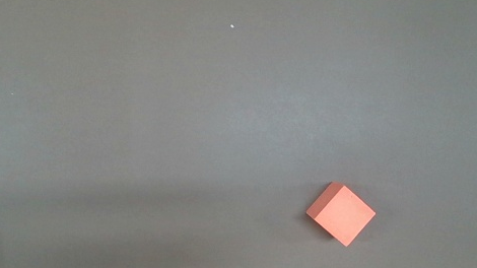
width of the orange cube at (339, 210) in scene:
7 cm
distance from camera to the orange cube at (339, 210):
53 cm
